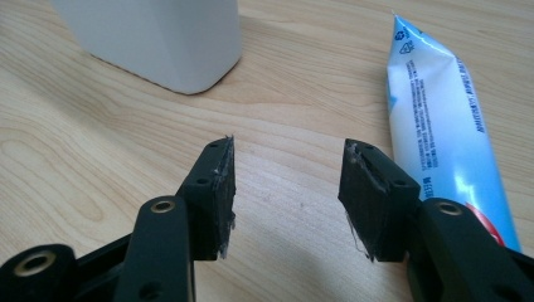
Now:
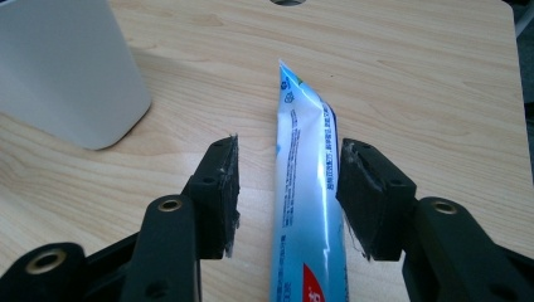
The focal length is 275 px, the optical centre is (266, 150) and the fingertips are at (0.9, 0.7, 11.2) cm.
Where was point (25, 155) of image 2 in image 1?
[117, 95]
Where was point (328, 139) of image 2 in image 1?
[466, 84]
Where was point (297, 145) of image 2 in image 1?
[424, 93]
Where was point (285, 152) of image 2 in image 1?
[406, 102]
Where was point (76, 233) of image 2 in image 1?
[175, 170]
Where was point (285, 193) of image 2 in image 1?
[417, 138]
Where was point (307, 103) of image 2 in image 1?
[432, 52]
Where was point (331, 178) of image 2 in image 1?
[479, 121]
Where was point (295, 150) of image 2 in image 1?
[422, 97]
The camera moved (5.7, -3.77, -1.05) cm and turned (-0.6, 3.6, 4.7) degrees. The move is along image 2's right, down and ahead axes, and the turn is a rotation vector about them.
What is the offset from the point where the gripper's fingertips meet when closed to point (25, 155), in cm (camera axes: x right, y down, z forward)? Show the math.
Same point in image 1: (117, 95)
Lens distortion: small
Corrected for the turn = (117, 95) rotated by (0.6, -3.6, -4.7) degrees = (89, 103)
Shift in x = 89 − 25 = 64 px
Pixels from centre = 89 − 266 = -177 px
Depth = (focal length × move right − pixels from centre × move ahead) / shift = (275 × 5.7 − (-177) × (-1.05)) / 64 = (1567.5 − 185.85) / 64 = 1381.65 / 64 = 21.6 cm
Right of the camera ≈ -19.1 cm
Down from the camera ≈ 0.4 cm
From the fingertips = (right, down, depth) − fingertips = (-19.1, 0.4, 21.6) − (0.9, 0.7, 11.2) = (-20.0, -0.3, 10.4) cm
Is that point where the fingertips would close? no
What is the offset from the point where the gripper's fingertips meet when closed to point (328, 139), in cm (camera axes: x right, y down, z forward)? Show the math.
Same point in image 1: (466, 84)
Lens distortion: small
Corrected for the turn = (466, 84) rotated by (0.6, -3.6, -4.7) degrees = (435, 69)
Shift in x = 435 − 328 = 107 px
Pixels from centre = 435 − 266 = 169 px
Depth = (focal length × move right − pixels from centre × move ahead) / shift = (275 × 5.7 − 169 × (-1.05)) / 107 = (1567.5 − (-177.45)) / 107 = 1744.95 / 107 = 16.3 cm
Right of the camera = (x − centre x) × depth / focal length = (328 − 266) × 16.3 / 275 = 3.7 cm
Down from the camera = (y − centre y) × depth / focal length = (139 − 150) × 16.3 / 275 = -0.7 cm
From the fingertips = (right, down, depth) − fingertips = (3.7, -0.7, 16.3) − (0.9, 0.7, 11.2) = (2.8, -1.4, 5.1) cm
Is that point where the fingertips would close? no
